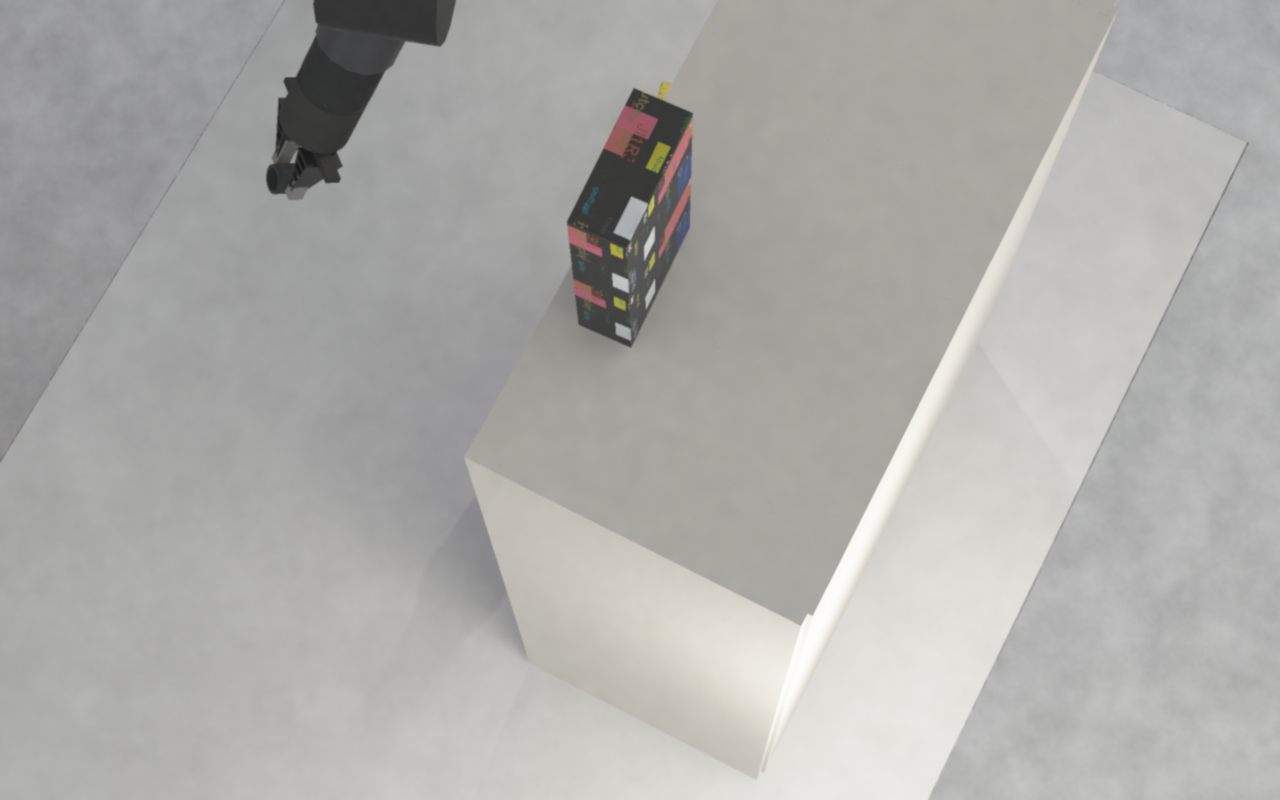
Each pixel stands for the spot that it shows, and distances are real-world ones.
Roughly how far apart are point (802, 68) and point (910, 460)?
0.46m

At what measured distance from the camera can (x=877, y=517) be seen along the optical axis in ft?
5.79

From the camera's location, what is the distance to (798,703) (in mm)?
2158

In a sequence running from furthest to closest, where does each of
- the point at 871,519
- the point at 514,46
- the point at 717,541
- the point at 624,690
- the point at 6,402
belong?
the point at 6,402 → the point at 514,46 → the point at 624,690 → the point at 871,519 → the point at 717,541

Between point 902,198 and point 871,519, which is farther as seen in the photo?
point 871,519

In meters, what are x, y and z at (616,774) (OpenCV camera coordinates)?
(-0.021, 0.340, 2.153)

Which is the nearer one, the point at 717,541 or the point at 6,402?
the point at 717,541

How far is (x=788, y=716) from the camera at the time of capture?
79.88 inches

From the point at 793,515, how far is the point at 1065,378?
0.86 meters

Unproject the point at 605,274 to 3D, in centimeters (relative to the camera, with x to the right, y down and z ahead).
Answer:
(-2.0, -7.2, 137.0)

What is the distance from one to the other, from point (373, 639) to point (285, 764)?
0.453 ft

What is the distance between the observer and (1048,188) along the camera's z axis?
230.7cm

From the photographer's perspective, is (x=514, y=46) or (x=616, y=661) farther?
(x=514, y=46)

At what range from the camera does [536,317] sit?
2276 mm

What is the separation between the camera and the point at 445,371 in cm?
226.2

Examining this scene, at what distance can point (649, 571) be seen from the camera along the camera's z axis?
4.957 ft

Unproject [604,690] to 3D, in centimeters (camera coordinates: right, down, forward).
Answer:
(-3.1, 25.7, 210.3)

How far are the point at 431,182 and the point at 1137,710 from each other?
46.03 inches

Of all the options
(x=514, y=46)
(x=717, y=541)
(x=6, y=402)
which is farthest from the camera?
(x=6, y=402)

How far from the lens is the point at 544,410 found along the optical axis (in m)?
1.48

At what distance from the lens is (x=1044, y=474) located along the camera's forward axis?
2.23 m

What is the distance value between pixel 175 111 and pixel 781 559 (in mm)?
1898

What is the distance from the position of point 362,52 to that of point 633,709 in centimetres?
67.0
